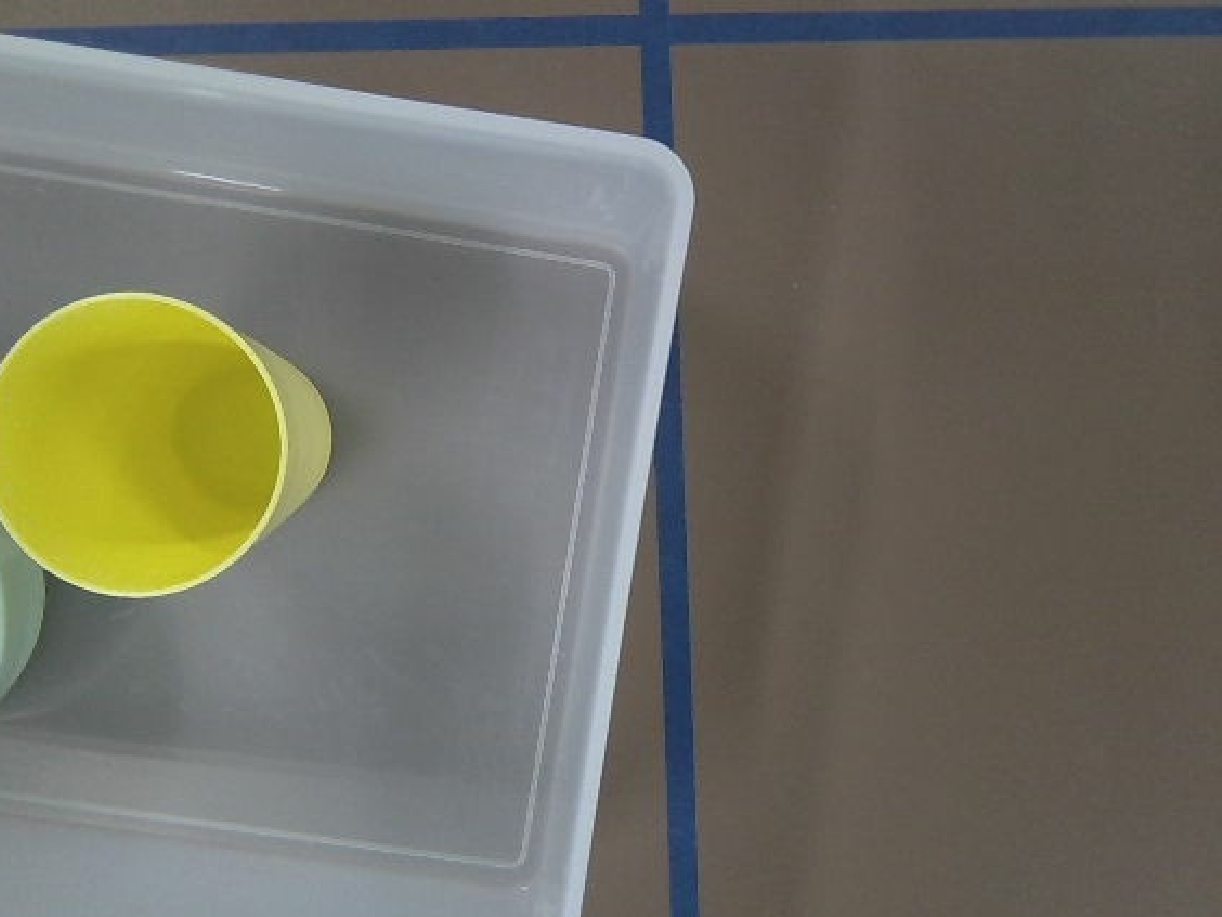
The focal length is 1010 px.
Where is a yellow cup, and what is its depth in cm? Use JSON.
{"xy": [150, 441], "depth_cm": 32.0}
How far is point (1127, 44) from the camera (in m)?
0.34
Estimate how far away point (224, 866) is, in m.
0.34
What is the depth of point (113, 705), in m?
0.34
